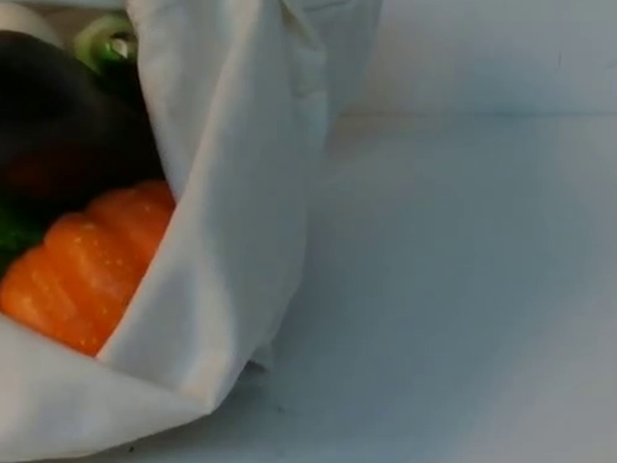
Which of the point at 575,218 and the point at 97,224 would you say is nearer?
the point at 97,224

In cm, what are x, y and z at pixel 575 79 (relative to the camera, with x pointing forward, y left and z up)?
(57.7, -13.9, 8.0)

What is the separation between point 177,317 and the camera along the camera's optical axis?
329 mm

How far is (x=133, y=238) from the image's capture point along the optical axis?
344 mm

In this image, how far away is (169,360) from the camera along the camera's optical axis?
1.084ft

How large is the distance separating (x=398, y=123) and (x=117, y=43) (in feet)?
0.841

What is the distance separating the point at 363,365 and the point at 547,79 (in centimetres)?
23.6

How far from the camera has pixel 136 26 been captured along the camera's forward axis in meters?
0.343

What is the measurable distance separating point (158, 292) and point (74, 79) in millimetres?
68

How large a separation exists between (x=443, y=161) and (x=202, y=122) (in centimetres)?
23.2

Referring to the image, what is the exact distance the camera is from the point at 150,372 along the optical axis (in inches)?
12.90

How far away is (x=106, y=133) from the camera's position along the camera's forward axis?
349 mm

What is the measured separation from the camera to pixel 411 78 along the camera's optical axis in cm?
58.6

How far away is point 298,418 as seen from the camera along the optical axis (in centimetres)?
38.9

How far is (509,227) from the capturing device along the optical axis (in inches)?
19.26

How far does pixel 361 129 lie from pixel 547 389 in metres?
0.234

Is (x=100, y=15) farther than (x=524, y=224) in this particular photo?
No

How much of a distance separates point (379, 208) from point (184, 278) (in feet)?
0.657

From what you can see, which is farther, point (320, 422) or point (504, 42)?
point (504, 42)

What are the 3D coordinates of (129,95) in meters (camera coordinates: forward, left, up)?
(0.363, 0.055, 0.042)

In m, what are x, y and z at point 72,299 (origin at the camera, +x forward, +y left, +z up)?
(0.335, 0.068, -0.020)
